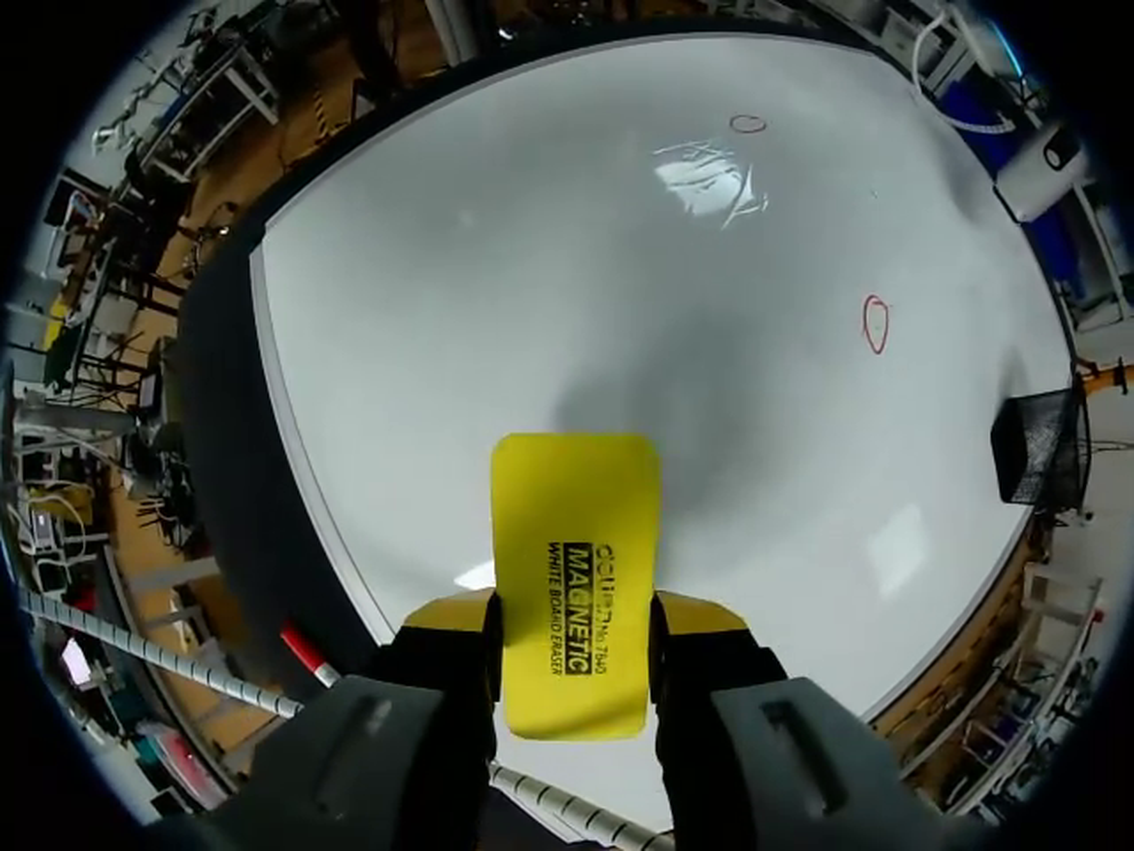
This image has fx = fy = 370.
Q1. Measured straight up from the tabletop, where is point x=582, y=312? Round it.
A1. 0 cm.

